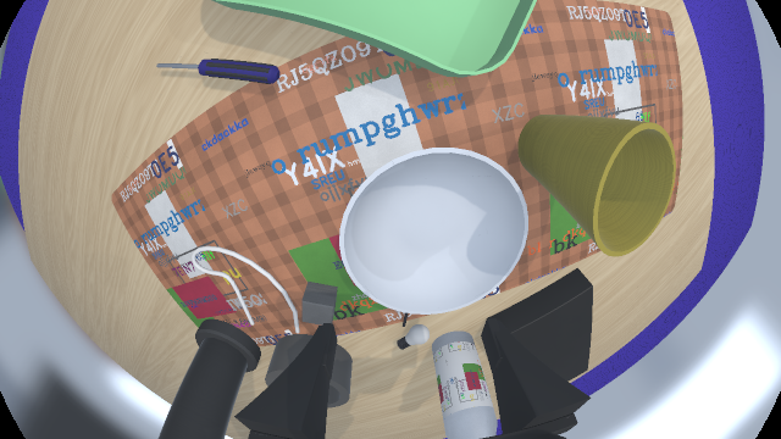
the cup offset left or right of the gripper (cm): 7.7 right
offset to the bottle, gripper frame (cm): 5.6 right, then 12.0 down, then 2.1 forward
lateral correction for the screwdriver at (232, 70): left
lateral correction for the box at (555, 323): right
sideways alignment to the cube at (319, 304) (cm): 6.8 left
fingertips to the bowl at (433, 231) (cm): 9.2
